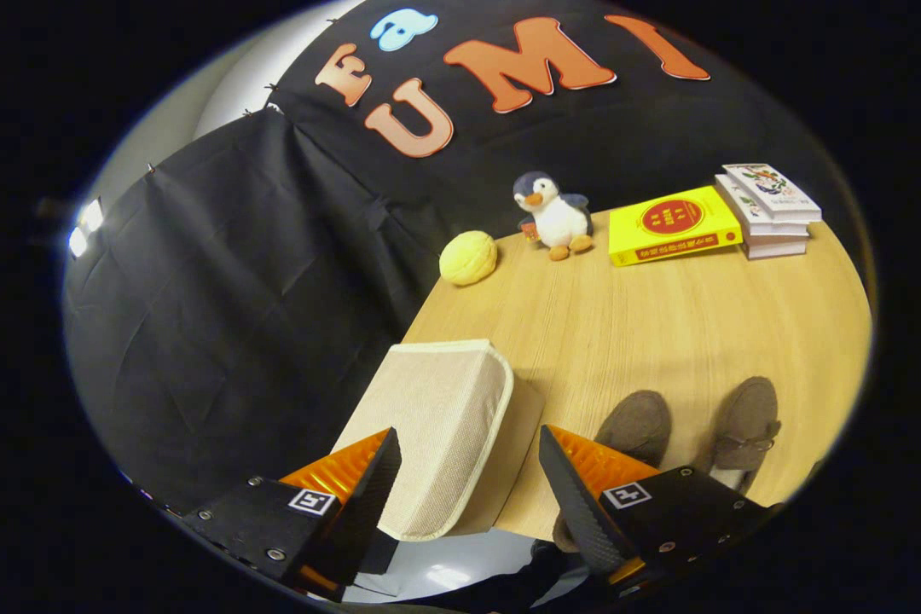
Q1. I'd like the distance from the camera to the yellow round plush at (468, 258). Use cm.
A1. 69.2 centimetres

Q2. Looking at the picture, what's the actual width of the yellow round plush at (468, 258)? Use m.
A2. 0.171 metres

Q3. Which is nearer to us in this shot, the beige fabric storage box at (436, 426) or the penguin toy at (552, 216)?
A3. the beige fabric storage box

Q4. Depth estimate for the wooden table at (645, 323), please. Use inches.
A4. 14.9 inches

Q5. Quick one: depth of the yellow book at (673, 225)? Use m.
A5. 0.389 metres

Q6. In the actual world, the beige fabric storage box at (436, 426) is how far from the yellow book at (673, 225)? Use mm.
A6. 540 millimetres

